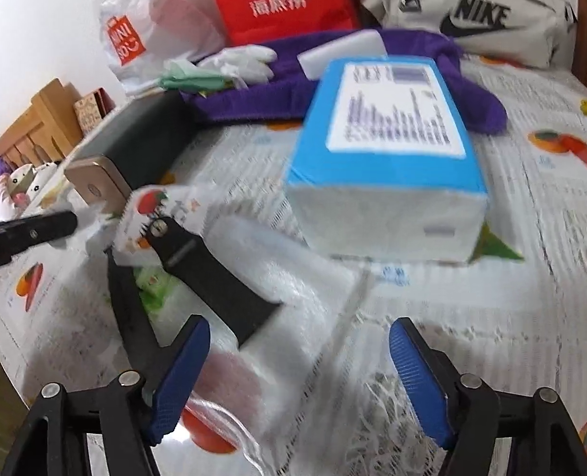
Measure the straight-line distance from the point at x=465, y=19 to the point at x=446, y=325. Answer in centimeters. 42.9 centimeters
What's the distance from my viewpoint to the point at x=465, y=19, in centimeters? The depth is 28.0 centimeters.
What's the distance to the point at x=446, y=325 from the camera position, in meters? The depth is 0.122 meters.
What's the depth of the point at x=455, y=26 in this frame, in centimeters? 29.6 centimeters, roughly.
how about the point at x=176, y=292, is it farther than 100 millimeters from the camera yes
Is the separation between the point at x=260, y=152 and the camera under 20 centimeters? no
